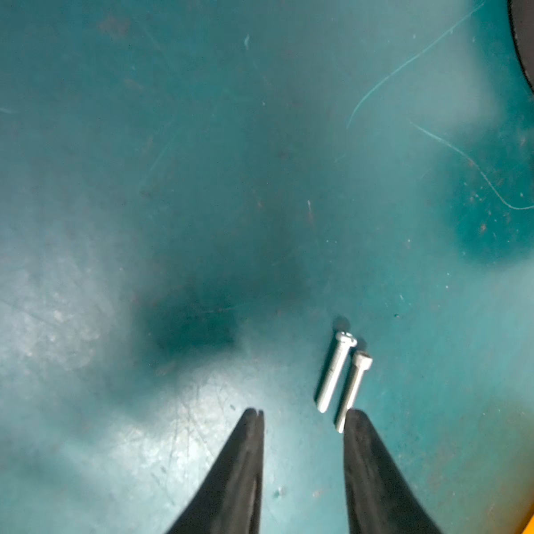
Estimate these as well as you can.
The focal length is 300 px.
do i go right to grab the screw at pixel (346, 341)?
1: Yes 2: No
Answer:
1
distance camera the screw at pixel (346, 341)
1: 5 inches 2: 3 inches
Answer:
1
